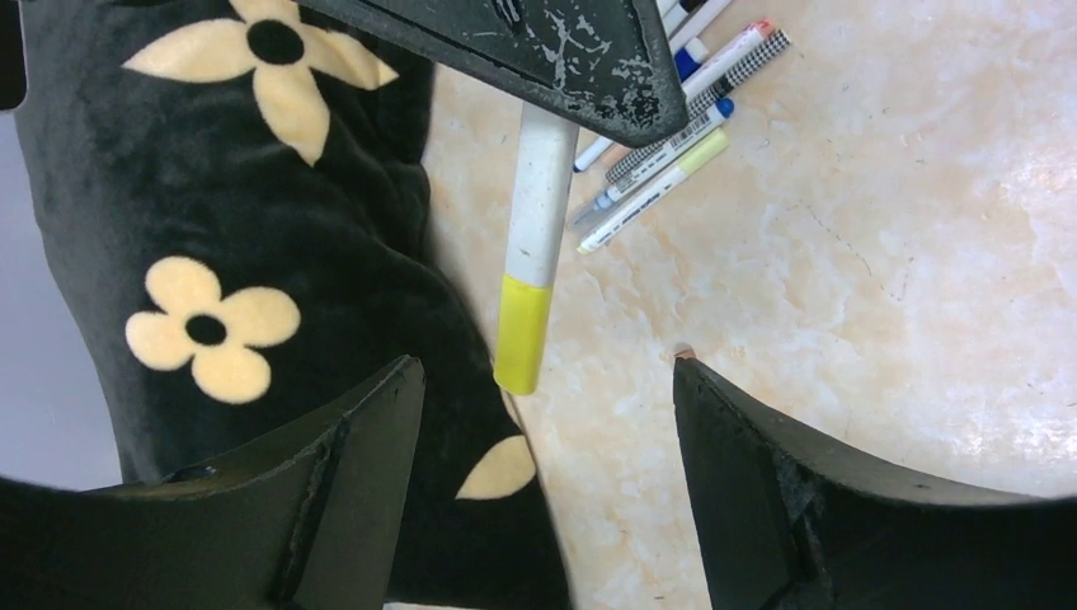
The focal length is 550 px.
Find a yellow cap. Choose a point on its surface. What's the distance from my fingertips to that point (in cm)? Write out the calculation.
Where the fingertips would meet: pixel (547, 376), depth ≈ 14.9 cm
Yellow cap: pixel (525, 299), depth ≈ 12.6 cm
Ahead = object depth − fingertip depth = 12.6 − 14.9 = -2.3 cm
Right of the fingertips ≈ -0.5 cm
Down from the fingertips ≈ -2.1 cm
Total distance = √(ahead² + right² + down²) = √((-2.3)² + (-0.5)² + (-2.1)²) = 3.2 cm
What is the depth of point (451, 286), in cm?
47.5
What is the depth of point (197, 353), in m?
0.362
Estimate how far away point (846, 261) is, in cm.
29.5
